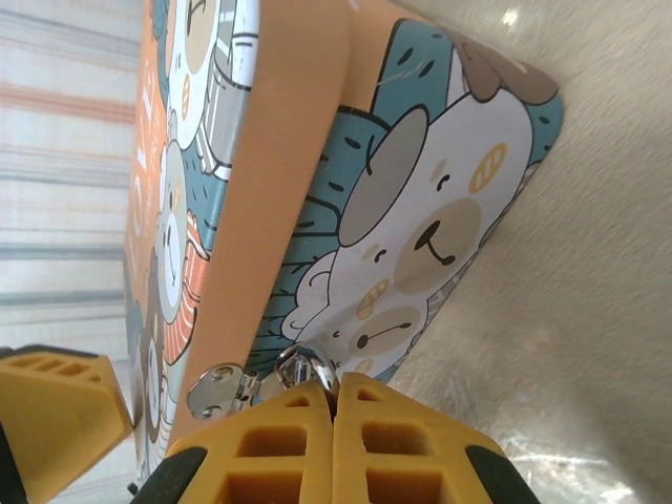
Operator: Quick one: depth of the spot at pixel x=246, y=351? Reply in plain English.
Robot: From where the picture was taken, the spot at pixel x=246, y=351 is about 8.6 centimeters away.
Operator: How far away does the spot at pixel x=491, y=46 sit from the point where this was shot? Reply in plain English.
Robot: As far as I can tell, the spot at pixel x=491, y=46 is 10.3 centimeters from the camera.
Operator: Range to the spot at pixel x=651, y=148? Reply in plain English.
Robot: The distance from the camera to the spot at pixel x=651, y=148 is 7.4 centimeters.
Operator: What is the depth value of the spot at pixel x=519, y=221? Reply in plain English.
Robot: Looking through the camera, the spot at pixel x=519, y=221 is about 9.7 centimeters away.
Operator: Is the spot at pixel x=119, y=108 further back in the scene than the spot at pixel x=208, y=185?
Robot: Yes.
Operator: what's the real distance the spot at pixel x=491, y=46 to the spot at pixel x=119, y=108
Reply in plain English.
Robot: distance from the spot at pixel x=491, y=46 to the spot at pixel x=119, y=108 is roughly 68.2 centimeters
